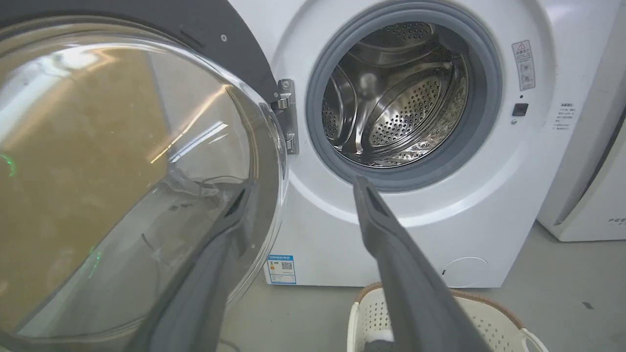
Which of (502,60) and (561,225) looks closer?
(502,60)

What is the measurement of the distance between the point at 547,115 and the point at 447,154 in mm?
167

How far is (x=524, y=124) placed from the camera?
409mm

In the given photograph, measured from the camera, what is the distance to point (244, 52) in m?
0.297

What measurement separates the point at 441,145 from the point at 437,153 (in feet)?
0.064

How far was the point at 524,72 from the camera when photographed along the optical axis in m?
0.372

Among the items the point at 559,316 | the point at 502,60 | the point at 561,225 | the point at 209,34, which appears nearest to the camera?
the point at 209,34

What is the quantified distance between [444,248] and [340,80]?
1.816 ft

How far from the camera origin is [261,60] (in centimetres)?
32.5

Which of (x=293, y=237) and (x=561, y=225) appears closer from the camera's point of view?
(x=293, y=237)

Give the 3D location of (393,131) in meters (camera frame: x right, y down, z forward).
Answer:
(0.281, -0.125, 0.785)

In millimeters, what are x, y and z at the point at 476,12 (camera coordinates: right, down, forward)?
(255, -238, 344)

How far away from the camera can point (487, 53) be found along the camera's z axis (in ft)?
1.190

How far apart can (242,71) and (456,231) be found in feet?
1.707

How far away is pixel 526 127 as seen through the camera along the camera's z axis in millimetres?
411

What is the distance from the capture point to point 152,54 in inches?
7.77

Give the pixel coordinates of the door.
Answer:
(122, 171)

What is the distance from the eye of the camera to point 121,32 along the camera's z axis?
0.188 meters
